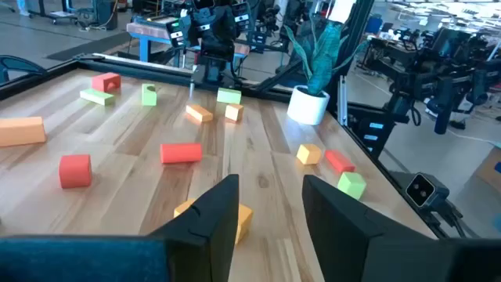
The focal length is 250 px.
If this picture were rotated 180 degrees, would the orange block seen at (21, 130) end up to the left or right of the yellow-green block seen at (352, 184)?
=> Right
If a robot told to pick up whichever of the red cube seen at (75, 169) or the yellow-green block seen at (352, 184) is on the left grabbed the wrong one, which did it grab?
=> The yellow-green block
Sliding a ruler held flat across the picture from its top edge downward, which of the orange block seen at (21, 130) or the yellow-green block seen at (352, 184) does the ruler reach first?
=> The orange block
